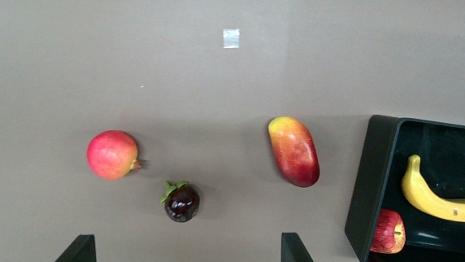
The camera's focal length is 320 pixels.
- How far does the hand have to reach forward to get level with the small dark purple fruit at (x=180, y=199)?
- 13.3 in ahead.
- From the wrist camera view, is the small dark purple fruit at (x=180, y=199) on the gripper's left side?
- yes
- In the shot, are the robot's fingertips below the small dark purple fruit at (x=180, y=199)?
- Yes.
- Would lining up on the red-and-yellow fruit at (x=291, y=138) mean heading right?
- yes
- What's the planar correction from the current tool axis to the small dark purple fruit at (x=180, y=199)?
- It's 1.5 in left and 3.7 in down in the gripper's frame.
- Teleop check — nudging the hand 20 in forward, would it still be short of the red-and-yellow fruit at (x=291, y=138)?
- no
